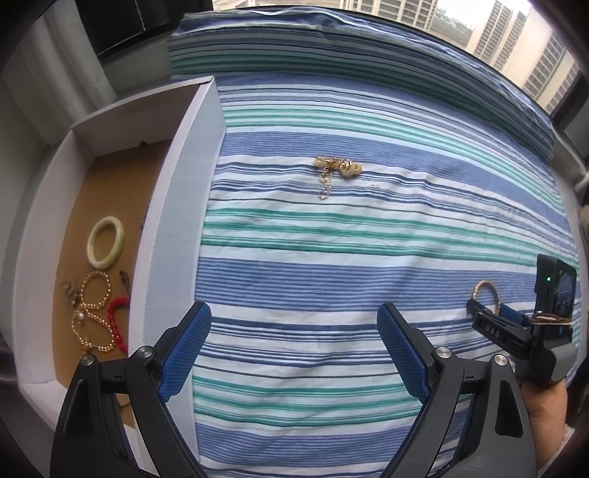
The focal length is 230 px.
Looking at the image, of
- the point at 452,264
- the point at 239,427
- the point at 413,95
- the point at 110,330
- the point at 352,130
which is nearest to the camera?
the point at 239,427

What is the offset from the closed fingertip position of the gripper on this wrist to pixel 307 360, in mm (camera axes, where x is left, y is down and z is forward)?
(-15, 83, 77)

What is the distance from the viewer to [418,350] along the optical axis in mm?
71

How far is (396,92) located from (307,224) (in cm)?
37.7

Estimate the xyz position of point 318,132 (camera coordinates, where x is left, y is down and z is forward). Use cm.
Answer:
(-3.8, -16.4, 30.8)

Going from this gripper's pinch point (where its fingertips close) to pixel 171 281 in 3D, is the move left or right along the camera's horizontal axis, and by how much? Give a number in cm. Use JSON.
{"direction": "left", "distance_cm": 10.5}

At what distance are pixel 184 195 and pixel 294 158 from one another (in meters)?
0.15

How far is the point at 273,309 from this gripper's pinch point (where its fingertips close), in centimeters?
10.2

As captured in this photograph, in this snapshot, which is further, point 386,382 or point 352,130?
point 352,130

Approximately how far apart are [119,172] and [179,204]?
0.22 meters

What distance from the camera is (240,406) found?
188 millimetres

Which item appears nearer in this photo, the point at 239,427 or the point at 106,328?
the point at 239,427

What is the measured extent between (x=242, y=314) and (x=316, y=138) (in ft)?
0.83

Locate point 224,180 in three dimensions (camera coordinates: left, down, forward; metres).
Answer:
(0.087, -0.080, 0.274)

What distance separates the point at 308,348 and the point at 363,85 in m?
0.48

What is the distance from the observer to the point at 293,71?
14.71 inches

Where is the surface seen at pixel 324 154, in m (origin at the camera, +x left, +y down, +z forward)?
(-0.043, -0.121, 0.293)

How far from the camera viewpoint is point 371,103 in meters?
0.34

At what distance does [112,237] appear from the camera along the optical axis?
0.797ft

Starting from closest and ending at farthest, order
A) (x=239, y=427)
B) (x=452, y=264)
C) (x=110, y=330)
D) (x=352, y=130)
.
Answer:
(x=239, y=427)
(x=110, y=330)
(x=452, y=264)
(x=352, y=130)

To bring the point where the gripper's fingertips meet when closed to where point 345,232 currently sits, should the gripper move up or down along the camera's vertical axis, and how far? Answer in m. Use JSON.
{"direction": "up", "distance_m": 0.047}

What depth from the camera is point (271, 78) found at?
0.36 metres

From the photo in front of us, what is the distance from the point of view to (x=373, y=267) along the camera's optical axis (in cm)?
24.2

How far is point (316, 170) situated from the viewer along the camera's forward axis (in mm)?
283

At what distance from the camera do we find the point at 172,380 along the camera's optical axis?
67 millimetres

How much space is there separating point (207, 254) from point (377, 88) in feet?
1.46

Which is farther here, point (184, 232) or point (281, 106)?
point (281, 106)
